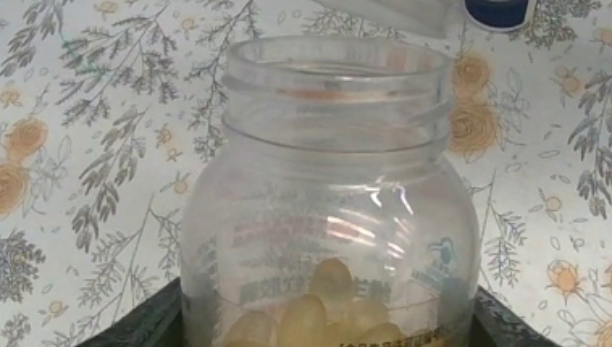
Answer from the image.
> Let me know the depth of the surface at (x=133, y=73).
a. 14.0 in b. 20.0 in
b.
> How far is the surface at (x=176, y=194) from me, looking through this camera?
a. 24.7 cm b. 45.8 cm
b.
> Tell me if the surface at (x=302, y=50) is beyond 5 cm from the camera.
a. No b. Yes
b.
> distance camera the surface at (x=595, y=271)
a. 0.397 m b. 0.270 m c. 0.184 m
a.
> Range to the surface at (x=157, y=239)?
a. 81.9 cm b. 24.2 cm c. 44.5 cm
c.
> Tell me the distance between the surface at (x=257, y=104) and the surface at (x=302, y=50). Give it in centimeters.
1.2 cm
